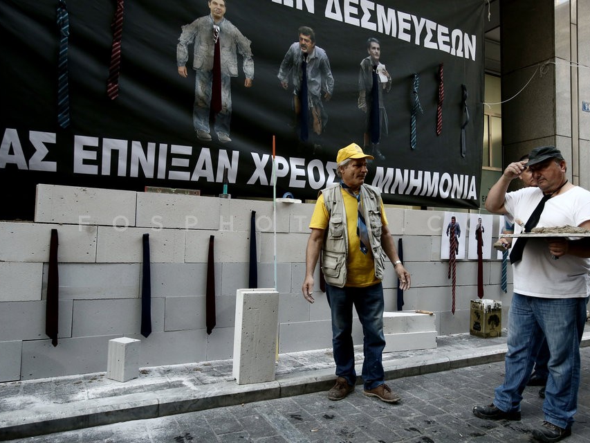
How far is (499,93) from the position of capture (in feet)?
37.1

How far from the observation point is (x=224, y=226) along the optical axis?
17.1 ft

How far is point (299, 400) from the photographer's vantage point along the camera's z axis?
13.9 ft

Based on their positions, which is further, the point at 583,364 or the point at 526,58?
the point at 526,58

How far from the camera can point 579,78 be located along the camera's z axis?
8.29 meters

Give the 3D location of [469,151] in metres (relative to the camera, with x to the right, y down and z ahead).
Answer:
(2.84, -1.13, 7.48)

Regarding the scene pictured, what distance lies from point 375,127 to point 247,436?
4488 mm

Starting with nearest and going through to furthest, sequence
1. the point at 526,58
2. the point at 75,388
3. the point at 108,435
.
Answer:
the point at 108,435 → the point at 75,388 → the point at 526,58

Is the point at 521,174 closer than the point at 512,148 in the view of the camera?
Yes

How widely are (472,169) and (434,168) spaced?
2.82 feet

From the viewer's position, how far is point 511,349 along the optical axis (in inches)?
148

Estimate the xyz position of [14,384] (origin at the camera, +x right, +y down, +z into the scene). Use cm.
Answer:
(-253, 147, 421)

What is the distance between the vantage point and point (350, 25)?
6.37 metres

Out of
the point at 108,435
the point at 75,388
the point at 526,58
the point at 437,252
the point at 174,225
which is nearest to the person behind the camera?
the point at 108,435

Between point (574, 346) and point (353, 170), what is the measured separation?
222 centimetres

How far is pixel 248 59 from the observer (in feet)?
18.4

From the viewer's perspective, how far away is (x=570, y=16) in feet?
27.2

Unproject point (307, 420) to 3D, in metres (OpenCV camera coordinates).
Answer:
(0.10, 1.61, 3.75)

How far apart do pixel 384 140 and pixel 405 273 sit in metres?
2.93

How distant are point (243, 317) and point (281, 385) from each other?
73cm

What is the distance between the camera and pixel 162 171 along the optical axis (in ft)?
16.6

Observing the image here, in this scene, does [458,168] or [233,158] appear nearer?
[233,158]

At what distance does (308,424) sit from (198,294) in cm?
201
